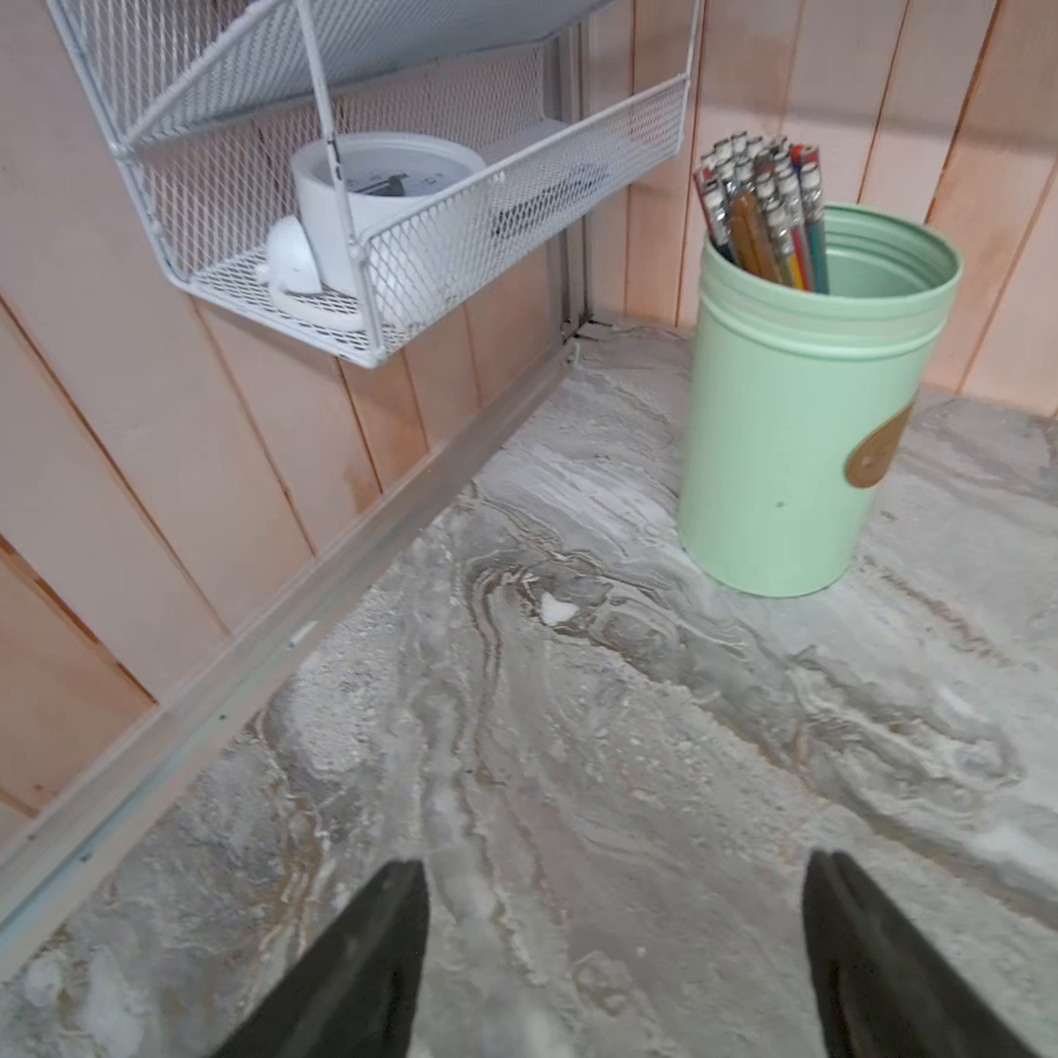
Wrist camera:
Width across the green pencil cup at (809,365), please. Use a full sentence.
Width-wise, the green pencil cup at (809,365) comes in at 0.097 m.
how far the green pencil cup at (809,365) from the gold oval label at (868,465)
Use a full sentence.
A string stretched from the green pencil cup at (809,365) to the gold oval label at (868,465) would measure 0.062 m.
From where this photo was taken, how far away is the gold oval label at (868,465)? Use a full sentence.
The distance from the camera to the gold oval label at (868,465) is 0.272 m.
